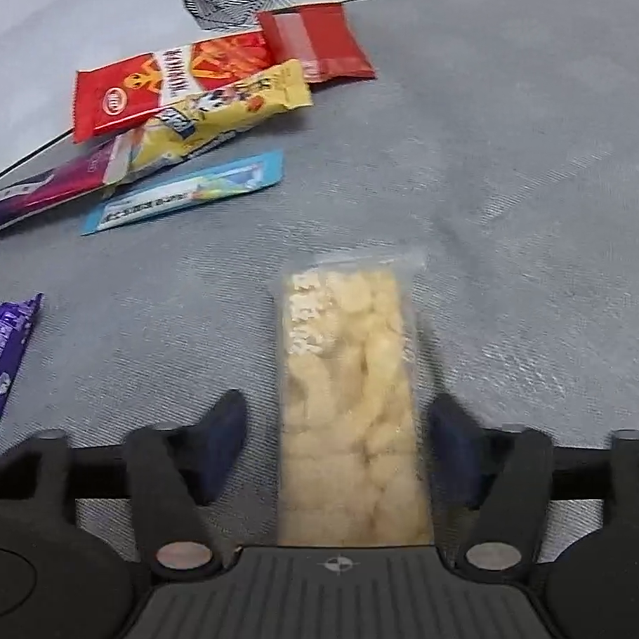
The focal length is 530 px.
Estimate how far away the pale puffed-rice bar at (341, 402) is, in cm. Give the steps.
True size ≈ 3.3 cm
Opposite edges: (280, 402), (418, 402)
Apparent size = 418 - 280 = 138 px
Distance from the camera = focal length * true size / apparent size = 530 * 3.3 / 138 = 12.7 cm
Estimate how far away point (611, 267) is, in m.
0.146
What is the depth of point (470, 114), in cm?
19.1
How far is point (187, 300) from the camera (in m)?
0.168
